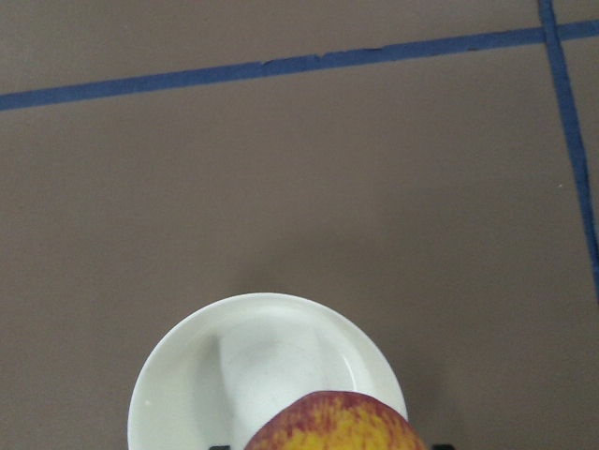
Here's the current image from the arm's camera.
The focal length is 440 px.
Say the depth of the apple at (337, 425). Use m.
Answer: 0.148 metres
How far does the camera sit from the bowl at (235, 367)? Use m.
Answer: 0.235 metres
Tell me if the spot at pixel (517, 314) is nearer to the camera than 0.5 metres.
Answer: Yes
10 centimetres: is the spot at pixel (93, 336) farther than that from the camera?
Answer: Yes
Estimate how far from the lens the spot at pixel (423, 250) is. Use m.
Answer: 0.246 metres
